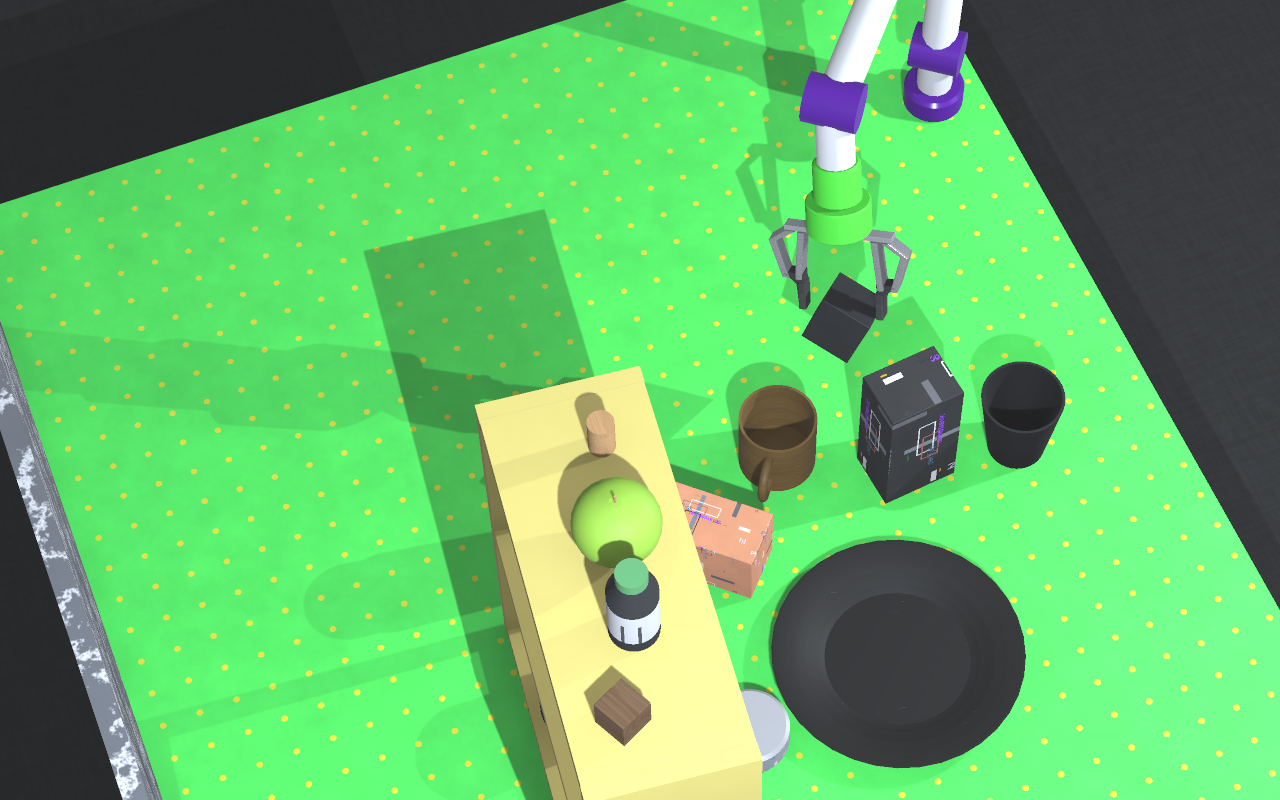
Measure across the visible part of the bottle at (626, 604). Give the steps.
True span ≈ 4.7 cm
Edge pixels: (606, 606), (659, 603)
Apparent span = √((659 − 606)² + (606 − 603)²) = 53 px
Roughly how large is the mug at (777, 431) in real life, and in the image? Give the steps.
True span ≈ 11.5 cm
Edge pixels: (777, 385), (777, 490)
Apparent span = 490 − 385 = 105 px
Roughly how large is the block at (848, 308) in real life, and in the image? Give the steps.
True span ≈ 8.0 cm
Edge pixels: (824, 349), (862, 286)
Apparent span = √((862 − 824)² + (349 − 286)²) = 74 px
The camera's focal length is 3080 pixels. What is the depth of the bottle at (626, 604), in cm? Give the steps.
Depth = focal length × true span / apparent span = 3080 × 4.7 / 53 = 273.1 cm
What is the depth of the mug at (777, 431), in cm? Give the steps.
Depth = focal length × true span / apparent span = 3080 × 11.5 / 105 = 337.3 cm
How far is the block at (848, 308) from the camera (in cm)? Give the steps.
Depth = focal length × true span / apparent span = 3080 × 8.0 / 74 = 333.0 cm
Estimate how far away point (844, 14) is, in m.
3.71
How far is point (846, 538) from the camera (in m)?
3.34
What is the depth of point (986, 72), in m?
4.45
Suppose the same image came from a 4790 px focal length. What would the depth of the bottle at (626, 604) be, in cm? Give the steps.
Depth = focal length × true span / apparent span = 4790 × 4.7 / 53 = 424.8 cm
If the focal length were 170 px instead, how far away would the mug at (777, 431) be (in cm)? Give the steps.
Depth = focal length × true span / apparent span = 170 × 11.5 / 105 = 18.6 cm
